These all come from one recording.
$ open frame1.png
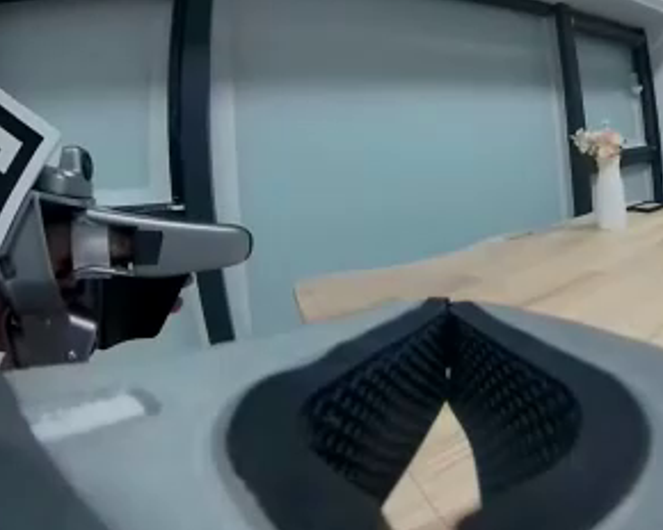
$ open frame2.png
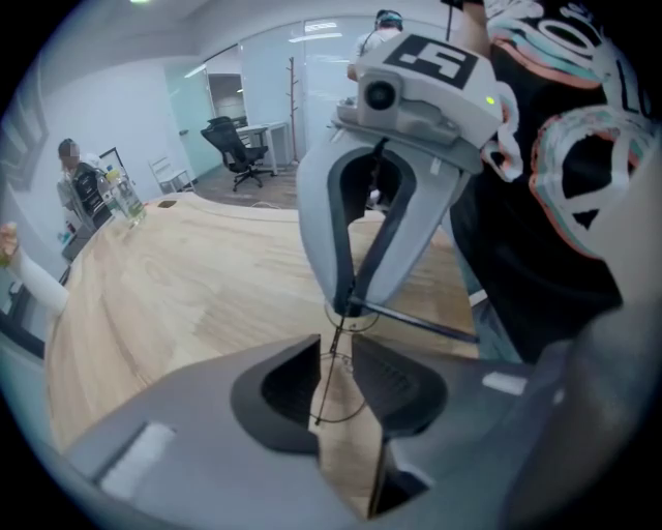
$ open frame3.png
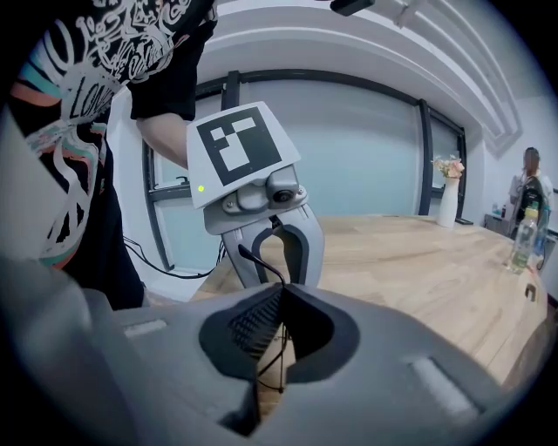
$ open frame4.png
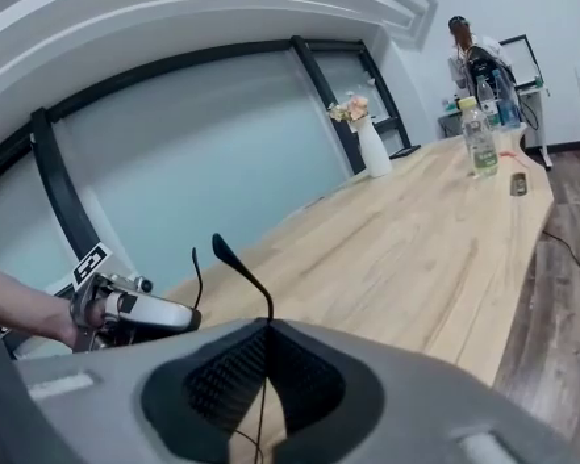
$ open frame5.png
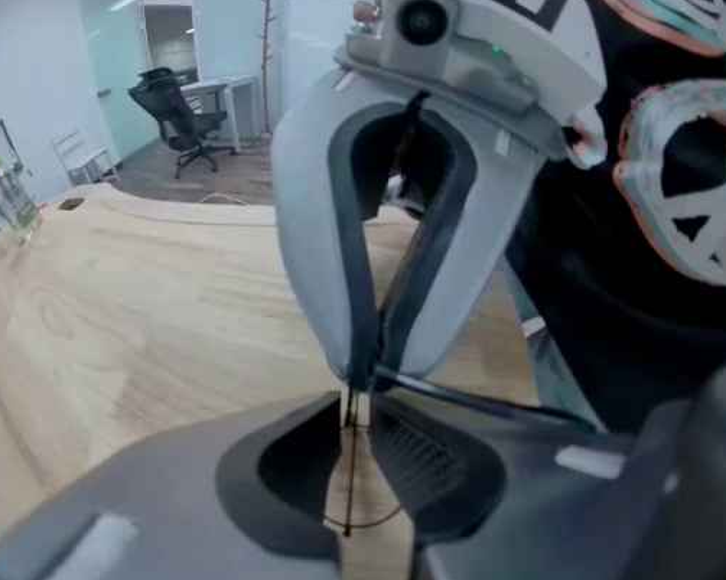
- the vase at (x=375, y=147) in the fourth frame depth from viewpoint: 0.74 m
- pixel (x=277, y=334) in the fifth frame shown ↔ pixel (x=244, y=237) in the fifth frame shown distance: 0.10 m
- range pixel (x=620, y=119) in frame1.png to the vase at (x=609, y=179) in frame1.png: 1.43 m
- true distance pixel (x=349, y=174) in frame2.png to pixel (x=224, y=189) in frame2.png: 2.84 m
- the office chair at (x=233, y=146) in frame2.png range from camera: 1.48 m
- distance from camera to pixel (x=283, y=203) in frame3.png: 0.12 m
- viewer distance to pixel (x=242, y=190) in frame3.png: 0.11 m
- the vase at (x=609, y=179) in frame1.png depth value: 0.84 m
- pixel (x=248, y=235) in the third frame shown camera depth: 0.12 m
